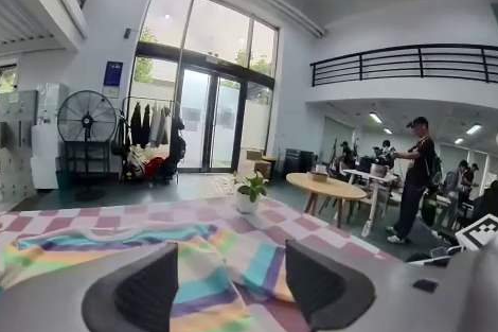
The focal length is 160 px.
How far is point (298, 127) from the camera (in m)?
4.664
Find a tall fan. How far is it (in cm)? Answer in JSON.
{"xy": [90, 125], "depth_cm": 165.2}
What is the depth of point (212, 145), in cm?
376.8
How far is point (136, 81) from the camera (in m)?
2.648
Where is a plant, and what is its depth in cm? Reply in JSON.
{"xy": [252, 185], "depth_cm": 48.7}
